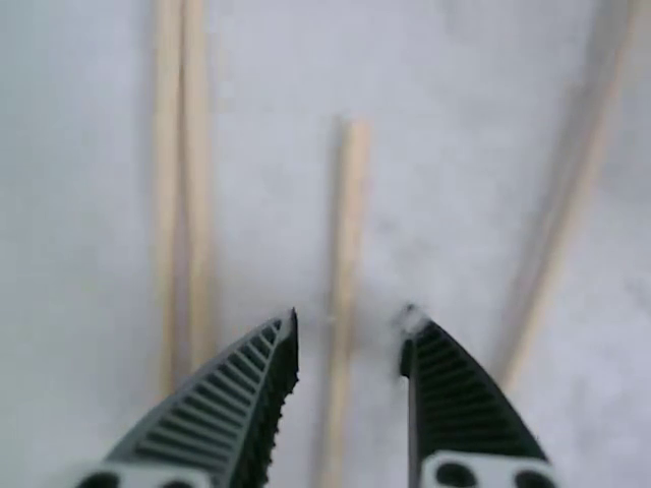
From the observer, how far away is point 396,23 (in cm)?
10.1

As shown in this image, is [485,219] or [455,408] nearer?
[455,408]

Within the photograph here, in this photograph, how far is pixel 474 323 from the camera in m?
0.122

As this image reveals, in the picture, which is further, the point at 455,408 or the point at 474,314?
the point at 474,314

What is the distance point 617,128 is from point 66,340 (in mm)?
151

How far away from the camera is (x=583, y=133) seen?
0.106 m

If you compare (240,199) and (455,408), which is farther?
(240,199)

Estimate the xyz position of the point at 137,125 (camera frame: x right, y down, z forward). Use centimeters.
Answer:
(-4.5, -2.9, 11.0)

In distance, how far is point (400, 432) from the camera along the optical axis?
13.3 centimetres

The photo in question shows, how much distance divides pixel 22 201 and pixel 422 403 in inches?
4.28

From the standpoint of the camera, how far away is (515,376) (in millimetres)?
126

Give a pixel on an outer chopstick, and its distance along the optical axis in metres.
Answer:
[574,203], 0.111 metres

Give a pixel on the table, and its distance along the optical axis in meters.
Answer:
(457, 82), 0.104 meters

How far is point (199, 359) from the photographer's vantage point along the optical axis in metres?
0.129

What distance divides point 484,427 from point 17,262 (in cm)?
12.1

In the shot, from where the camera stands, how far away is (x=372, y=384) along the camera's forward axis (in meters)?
0.129

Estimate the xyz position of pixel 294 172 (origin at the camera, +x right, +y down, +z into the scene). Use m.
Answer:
(-0.008, -0.018, 0.111)

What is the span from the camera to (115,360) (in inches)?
5.12

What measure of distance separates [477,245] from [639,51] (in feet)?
0.179
